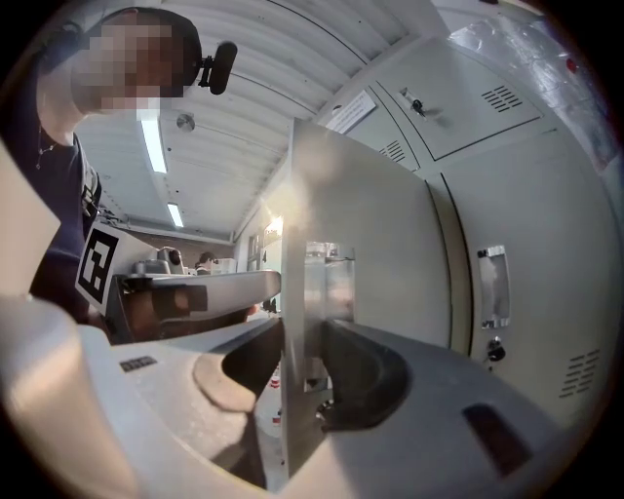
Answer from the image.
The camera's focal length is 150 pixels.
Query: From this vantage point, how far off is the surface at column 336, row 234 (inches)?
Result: 4.6 inches.
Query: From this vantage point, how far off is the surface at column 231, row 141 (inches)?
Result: 59.1 inches.
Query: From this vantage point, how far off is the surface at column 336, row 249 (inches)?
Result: 4.5 inches.
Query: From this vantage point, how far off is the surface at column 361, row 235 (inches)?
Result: 4.7 inches.
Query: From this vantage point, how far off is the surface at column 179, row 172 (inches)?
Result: 71.0 inches.
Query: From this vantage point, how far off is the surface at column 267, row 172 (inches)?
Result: 84.0 inches.
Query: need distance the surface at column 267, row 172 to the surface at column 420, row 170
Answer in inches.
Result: 91.7 inches.
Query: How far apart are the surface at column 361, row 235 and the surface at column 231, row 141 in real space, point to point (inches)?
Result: 84.9 inches.
